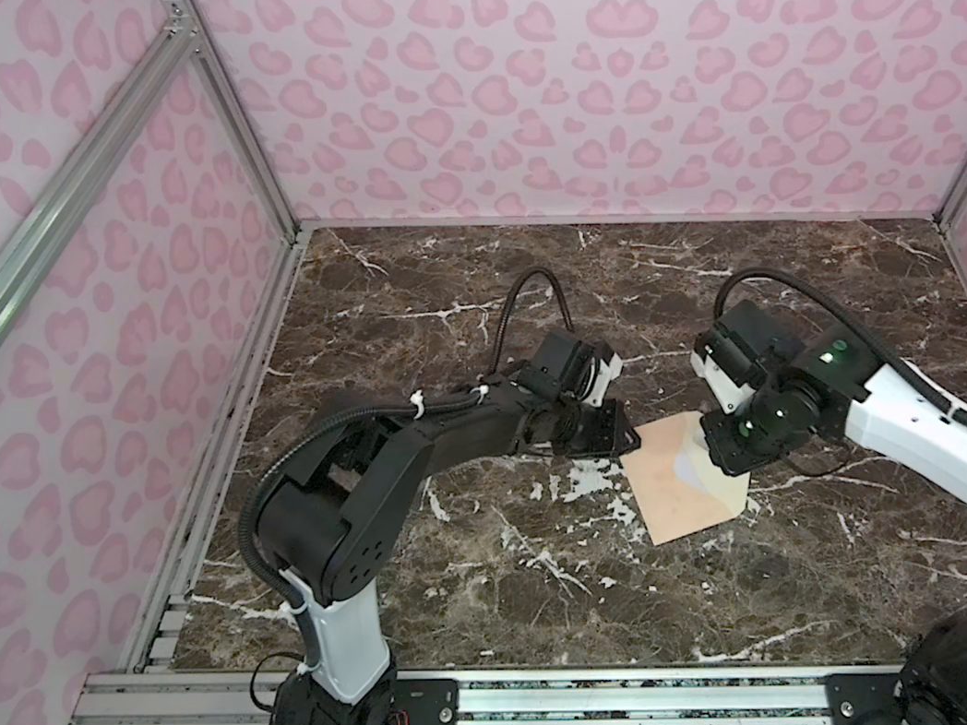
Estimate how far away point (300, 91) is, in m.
1.068
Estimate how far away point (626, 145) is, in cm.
115.2
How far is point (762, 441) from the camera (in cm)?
66.1
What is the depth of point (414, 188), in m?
1.217
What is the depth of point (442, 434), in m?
0.562
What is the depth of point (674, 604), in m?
0.827
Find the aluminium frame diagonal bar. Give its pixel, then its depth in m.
(150, 77), 0.854 m
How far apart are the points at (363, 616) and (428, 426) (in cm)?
18.6
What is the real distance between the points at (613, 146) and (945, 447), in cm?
77.9
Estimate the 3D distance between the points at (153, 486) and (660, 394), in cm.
69.3
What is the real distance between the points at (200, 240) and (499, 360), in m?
0.556
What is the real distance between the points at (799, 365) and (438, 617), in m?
0.545
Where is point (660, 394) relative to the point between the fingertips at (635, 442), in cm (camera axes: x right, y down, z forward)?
4.4, -4.8, 9.4
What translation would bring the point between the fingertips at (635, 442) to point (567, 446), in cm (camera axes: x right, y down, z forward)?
-8.7, -1.9, -10.4
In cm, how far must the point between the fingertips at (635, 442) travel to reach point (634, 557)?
14.2
